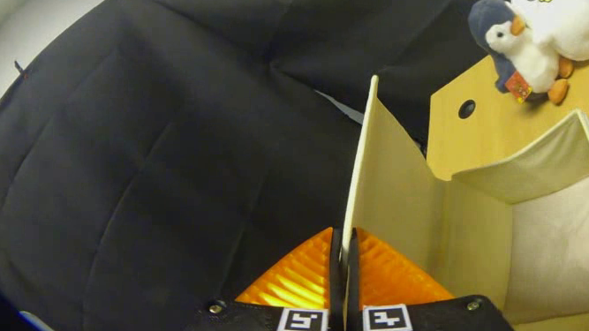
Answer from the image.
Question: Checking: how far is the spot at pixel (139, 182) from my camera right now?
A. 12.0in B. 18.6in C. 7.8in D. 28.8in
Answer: D.

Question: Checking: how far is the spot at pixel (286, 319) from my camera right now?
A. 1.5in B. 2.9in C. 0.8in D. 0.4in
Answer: B.

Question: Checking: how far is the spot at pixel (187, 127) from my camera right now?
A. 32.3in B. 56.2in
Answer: A.

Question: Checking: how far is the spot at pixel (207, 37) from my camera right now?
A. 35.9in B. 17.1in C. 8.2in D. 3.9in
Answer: A.

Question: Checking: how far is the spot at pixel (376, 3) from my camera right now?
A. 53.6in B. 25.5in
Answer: B.

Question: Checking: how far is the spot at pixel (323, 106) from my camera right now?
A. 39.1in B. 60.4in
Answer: A.

